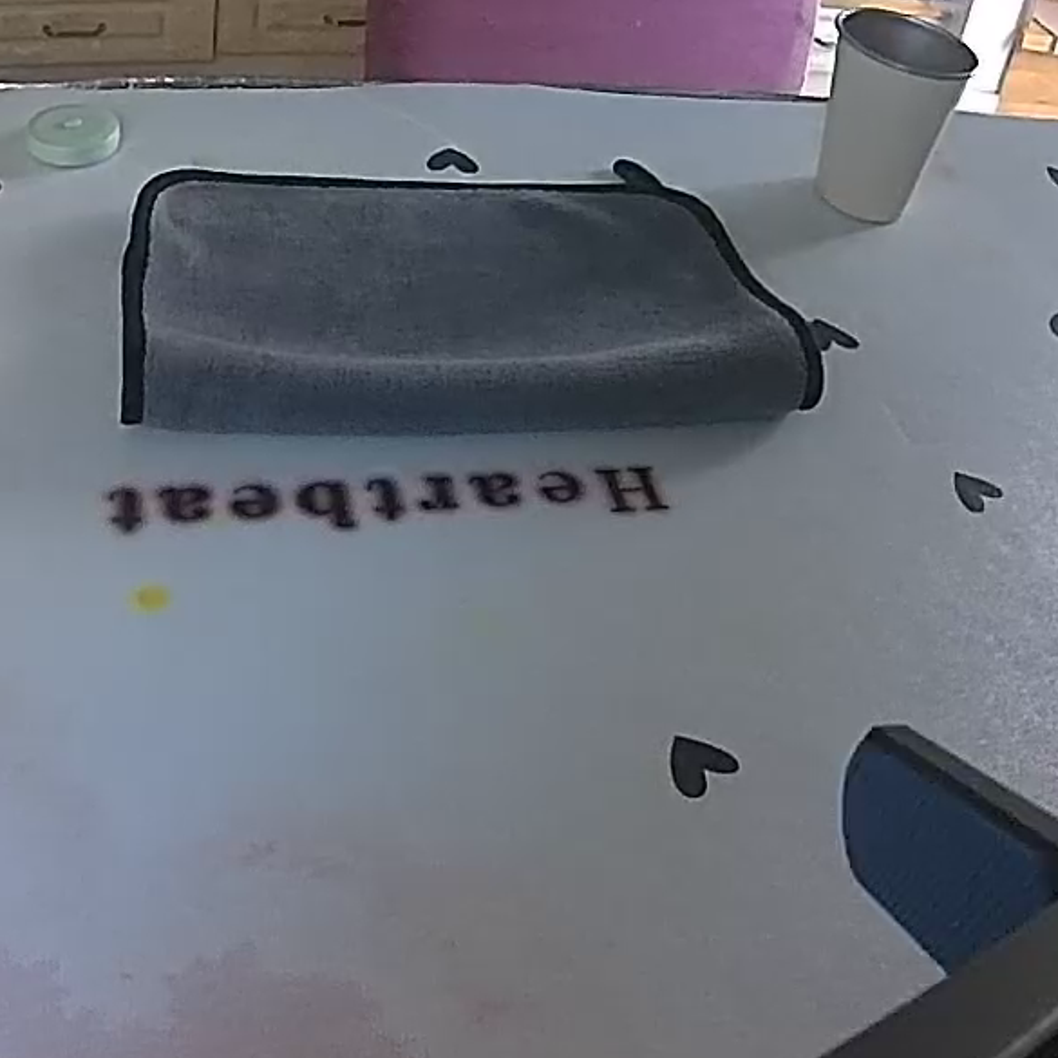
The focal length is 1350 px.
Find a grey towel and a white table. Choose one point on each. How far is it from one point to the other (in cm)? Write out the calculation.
Grey towel: pixel (449, 308), depth ~ 60.1 cm
White table: pixel (404, 606), depth ~ 48.1 cm
Gap in the image plane ~ 11.8 cm
Depth gap = 60.1 - 48.1 = 12.0 cm
Straight-line distance = sqrt(gap in the image plane**2 + depth gap**2) = sqrt(11.8**2 + 12.0**2) = 16.8 cm
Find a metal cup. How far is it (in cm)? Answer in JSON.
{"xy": [896, 136], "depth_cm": 69.0}
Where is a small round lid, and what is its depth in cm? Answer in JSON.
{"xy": [73, 136], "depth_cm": 68.8}
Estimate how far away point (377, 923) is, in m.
0.38
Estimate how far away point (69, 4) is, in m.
2.15
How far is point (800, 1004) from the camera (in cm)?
37.0
